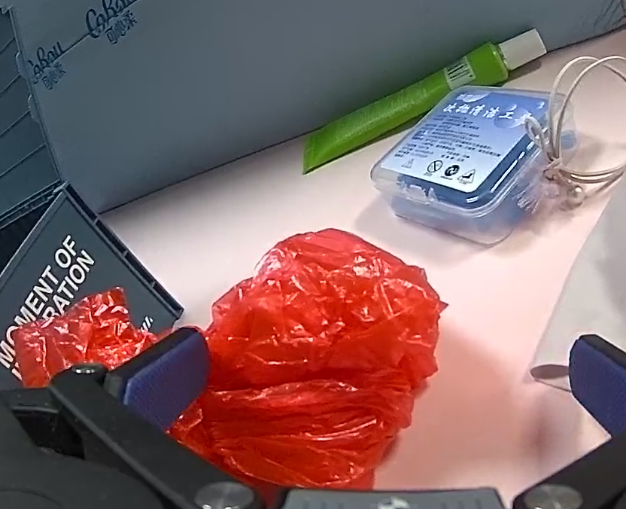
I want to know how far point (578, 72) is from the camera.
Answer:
26.1 cm
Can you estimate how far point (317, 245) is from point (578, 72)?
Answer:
19.7 cm
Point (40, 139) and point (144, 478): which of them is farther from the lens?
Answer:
point (40, 139)
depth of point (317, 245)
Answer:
15.4 cm
